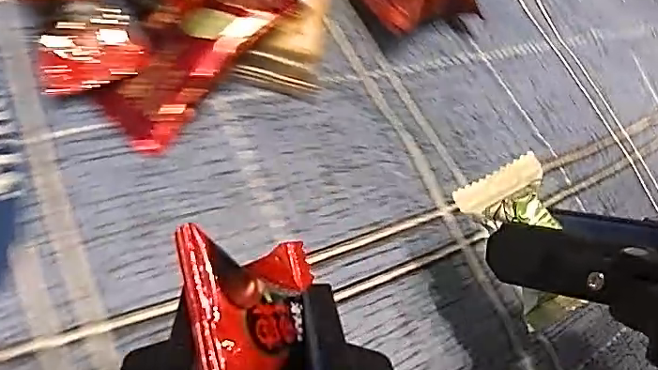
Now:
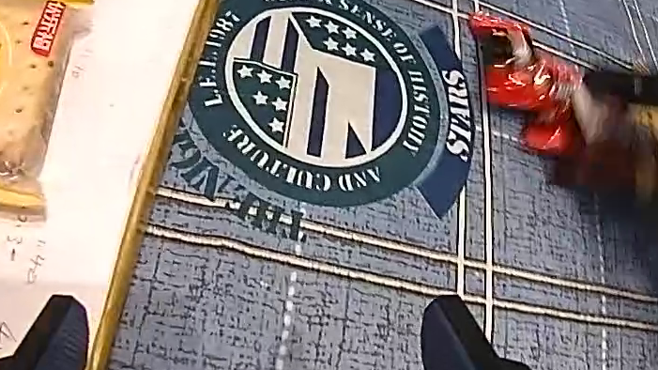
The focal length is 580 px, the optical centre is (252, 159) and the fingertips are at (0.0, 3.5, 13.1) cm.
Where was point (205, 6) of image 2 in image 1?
out of view
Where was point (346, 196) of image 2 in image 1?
out of view
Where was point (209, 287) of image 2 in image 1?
out of view
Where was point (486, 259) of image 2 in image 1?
[84, 321]
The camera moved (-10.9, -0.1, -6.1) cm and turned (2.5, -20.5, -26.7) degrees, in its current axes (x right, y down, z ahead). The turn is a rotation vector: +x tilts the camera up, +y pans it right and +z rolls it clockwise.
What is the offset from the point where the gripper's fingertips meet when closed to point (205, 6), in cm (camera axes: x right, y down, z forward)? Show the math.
Same point in image 1: out of view, so can't triangulate
Depth ≈ 21.8 cm
Right of the camera ≈ -1.8 cm
Down from the camera ≈ -5.9 cm
Offset = (right, down, depth) - fingertips = (-1.8, -5.9, 21.8) - (0.0, 3.5, 13.1) = (-1.8, -9.4, 8.7) cm
Would closing now pinch that exact spot? no
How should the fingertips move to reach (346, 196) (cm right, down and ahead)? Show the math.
Same point in image 1: out of view, so can't triangulate
Depth ≈ 23.2 cm
Right of the camera = (x - centre x) · depth / focal length = (346 - 252) · 23.2 / 580 = 3.8 cm
Down from the camera = (y - centre y) · depth / focal length = (196 - 159) · 23.2 / 580 = 1.5 cm
Offset = (right, down, depth) - fingertips = (3.8, 1.5, 23.2) - (0.0, 3.5, 13.1) = (3.8, -2.0, 10.1) cm
Would closing now pinch that exact spot? no
